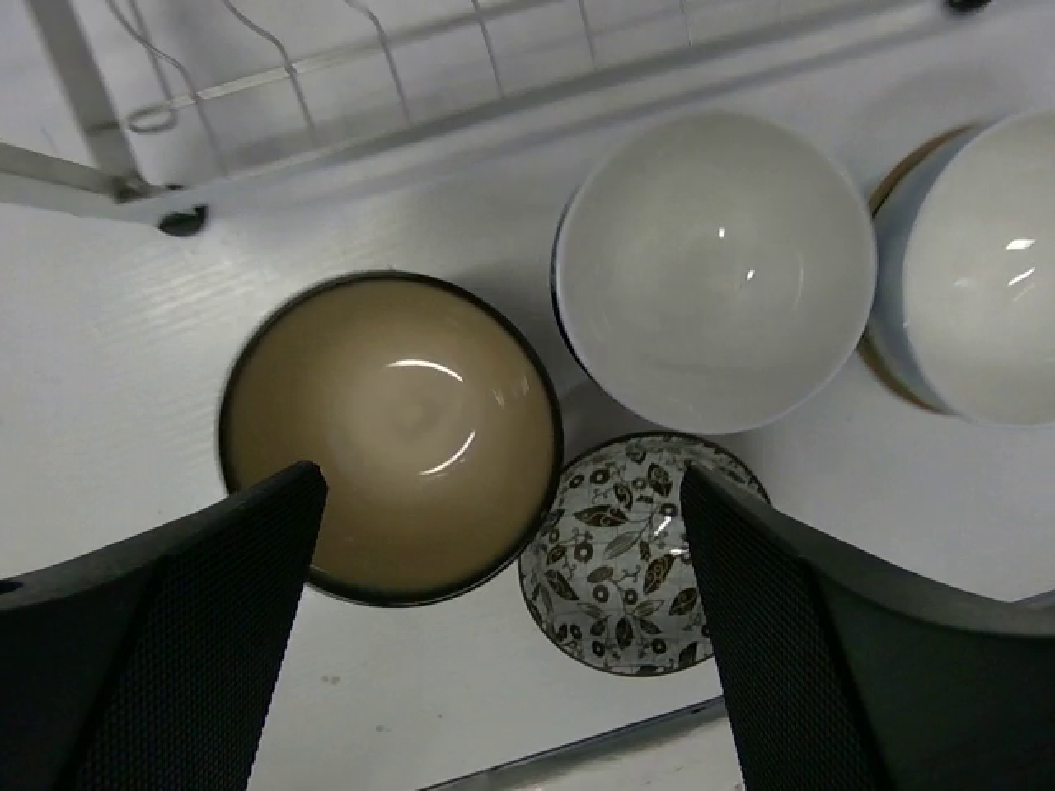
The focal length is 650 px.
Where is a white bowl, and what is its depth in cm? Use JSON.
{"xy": [716, 246], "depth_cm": 27.6}
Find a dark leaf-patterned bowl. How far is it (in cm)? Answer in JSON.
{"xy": [605, 569], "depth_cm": 33.6}
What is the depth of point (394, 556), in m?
0.263
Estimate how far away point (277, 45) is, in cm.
28.5
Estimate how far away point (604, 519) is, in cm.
33.5
